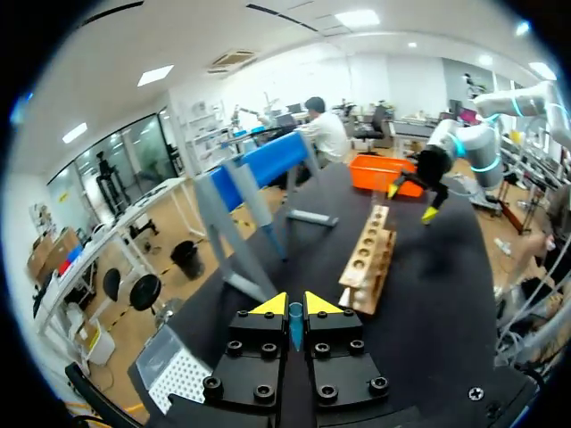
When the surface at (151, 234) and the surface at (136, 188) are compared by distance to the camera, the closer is the surface at (151, 234).
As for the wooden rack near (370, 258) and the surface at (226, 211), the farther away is the wooden rack near (370, 258).
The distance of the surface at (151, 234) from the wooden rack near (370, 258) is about 3.170 meters.
